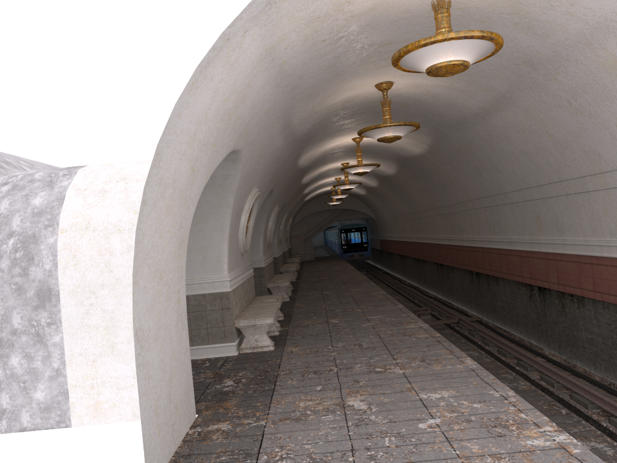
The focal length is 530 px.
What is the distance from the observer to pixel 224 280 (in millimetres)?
8094

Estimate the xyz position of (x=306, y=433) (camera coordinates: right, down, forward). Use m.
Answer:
(-0.01, 1.75, 4.63)

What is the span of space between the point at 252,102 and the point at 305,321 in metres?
5.79

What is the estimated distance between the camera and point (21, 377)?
17.8ft

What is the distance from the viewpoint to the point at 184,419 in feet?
16.1

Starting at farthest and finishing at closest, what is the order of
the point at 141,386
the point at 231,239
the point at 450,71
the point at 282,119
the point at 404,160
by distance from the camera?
the point at 404,160
the point at 231,239
the point at 282,119
the point at 450,71
the point at 141,386

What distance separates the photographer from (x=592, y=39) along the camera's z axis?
220 inches

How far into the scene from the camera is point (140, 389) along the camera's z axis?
3823mm

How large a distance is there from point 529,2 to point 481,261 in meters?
9.06

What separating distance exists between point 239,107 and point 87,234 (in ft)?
6.68

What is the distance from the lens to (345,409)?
5162 mm

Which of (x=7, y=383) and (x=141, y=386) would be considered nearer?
(x=141, y=386)

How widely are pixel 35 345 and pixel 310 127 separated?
20.1 feet

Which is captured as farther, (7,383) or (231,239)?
(231,239)

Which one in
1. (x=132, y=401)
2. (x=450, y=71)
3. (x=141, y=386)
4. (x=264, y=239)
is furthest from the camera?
(x=264, y=239)

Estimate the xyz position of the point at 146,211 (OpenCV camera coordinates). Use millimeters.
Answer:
(-1191, -149, 3934)

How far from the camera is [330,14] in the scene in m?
5.10

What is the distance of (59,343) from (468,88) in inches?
265

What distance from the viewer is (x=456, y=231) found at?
15.7 m

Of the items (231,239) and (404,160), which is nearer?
(231,239)

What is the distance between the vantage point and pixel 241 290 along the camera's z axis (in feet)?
30.9

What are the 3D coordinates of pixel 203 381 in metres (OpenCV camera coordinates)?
(-1.32, 1.89, 6.71)

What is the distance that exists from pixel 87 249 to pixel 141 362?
2.04 m
